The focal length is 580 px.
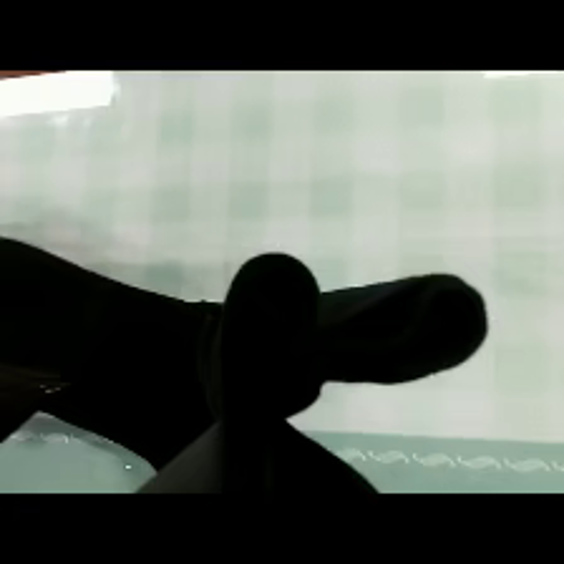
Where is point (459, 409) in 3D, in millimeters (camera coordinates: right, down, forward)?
(176, 78, 472)

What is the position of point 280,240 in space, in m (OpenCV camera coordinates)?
(0.033, -0.068, 0.536)

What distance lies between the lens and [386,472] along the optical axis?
1.563 ft

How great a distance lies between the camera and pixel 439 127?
525 millimetres

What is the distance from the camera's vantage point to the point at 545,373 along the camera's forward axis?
1.518ft

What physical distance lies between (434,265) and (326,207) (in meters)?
0.11

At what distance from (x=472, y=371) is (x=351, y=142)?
23.6cm

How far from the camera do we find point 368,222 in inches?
20.52

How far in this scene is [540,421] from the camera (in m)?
0.46

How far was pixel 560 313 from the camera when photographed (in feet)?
1.53

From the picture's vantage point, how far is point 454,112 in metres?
0.52

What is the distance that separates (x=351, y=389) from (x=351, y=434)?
3.8 centimetres

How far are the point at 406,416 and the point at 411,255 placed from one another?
14.0 cm

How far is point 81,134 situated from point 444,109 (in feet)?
1.19

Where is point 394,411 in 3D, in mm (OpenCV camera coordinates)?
(125, 83, 485)

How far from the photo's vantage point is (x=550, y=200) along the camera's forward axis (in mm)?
489

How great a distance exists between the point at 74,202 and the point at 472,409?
427 mm

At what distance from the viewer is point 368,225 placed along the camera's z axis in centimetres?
52.1
